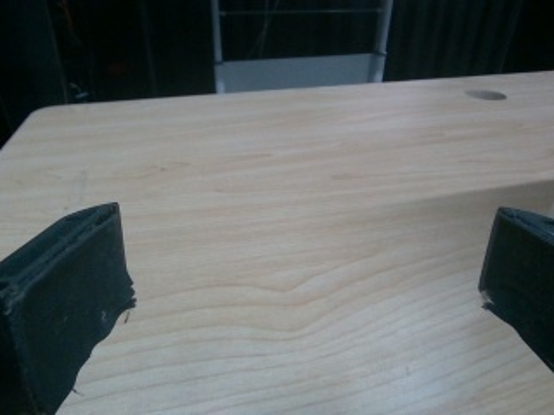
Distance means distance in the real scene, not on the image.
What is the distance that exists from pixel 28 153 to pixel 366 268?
317 millimetres

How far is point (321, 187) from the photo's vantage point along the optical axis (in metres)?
0.286

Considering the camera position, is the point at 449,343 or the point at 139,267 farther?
the point at 139,267

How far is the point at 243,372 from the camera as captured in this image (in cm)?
15.4

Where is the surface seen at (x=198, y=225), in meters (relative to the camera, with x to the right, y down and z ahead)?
(-0.051, 0.012, 0.243)

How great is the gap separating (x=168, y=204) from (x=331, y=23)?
53.21 inches

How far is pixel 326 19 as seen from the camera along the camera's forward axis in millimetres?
1385

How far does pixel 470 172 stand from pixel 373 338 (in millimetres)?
201

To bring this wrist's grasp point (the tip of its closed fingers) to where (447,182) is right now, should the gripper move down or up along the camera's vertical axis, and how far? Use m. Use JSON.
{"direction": "up", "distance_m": 0.027}

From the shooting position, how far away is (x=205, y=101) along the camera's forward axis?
46.2 centimetres

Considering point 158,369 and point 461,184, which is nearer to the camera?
point 158,369

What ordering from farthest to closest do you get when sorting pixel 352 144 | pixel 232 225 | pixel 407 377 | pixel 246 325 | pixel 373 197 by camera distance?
pixel 352 144 → pixel 373 197 → pixel 232 225 → pixel 246 325 → pixel 407 377

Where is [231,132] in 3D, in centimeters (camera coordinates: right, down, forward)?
(-4.7, -7.6, 37.9)

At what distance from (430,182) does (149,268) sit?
0.215 meters

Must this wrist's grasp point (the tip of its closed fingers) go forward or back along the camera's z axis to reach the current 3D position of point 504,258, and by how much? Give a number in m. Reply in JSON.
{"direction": "back", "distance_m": 0.029}

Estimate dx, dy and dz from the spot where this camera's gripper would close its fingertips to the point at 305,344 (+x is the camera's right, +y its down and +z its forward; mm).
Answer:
(6, 53, 52)

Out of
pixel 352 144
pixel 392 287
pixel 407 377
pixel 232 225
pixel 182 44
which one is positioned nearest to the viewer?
pixel 407 377

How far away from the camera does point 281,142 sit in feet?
1.173

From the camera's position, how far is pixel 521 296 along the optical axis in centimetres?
8.1

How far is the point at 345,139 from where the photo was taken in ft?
1.198

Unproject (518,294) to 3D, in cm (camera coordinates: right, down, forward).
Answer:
(5.2, 1.9, 8.2)

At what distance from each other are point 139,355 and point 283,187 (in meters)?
0.162

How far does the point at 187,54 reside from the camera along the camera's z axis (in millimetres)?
1253

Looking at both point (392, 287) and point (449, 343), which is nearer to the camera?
point (449, 343)

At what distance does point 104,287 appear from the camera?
7.9 cm

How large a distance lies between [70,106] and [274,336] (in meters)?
0.410

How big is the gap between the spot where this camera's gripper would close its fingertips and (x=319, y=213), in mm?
143
